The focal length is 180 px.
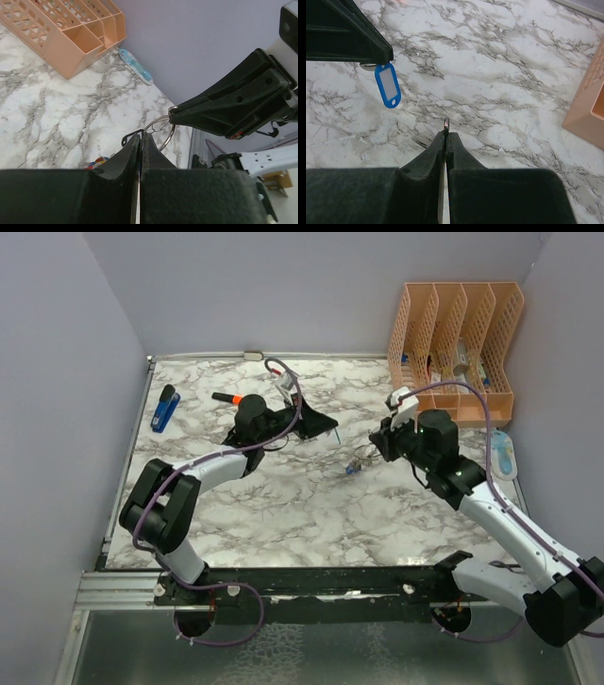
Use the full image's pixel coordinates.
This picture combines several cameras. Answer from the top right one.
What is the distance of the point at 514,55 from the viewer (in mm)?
411

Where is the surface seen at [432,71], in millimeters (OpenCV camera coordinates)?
(-52, -92, 407)

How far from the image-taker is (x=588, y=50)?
1.340 ft

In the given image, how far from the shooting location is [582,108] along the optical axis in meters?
0.31

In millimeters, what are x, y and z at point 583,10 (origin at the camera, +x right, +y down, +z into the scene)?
(313, -250, 444)

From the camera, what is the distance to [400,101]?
0.39 m

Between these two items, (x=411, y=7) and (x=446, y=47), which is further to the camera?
(x=411, y=7)

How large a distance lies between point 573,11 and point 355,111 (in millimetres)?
558

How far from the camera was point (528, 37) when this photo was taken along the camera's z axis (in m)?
0.42

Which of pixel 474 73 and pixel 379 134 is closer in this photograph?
pixel 379 134

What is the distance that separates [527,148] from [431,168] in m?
0.31

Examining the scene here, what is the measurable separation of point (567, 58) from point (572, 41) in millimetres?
50

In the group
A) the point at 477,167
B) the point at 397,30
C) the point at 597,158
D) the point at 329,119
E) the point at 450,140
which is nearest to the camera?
the point at 477,167

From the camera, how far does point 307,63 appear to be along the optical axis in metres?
0.43

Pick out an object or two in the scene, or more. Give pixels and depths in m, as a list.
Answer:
- peach desk organiser [588,107]: 0.288 m

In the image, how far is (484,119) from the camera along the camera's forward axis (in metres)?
0.37

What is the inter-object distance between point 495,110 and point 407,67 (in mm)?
217

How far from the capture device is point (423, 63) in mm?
413
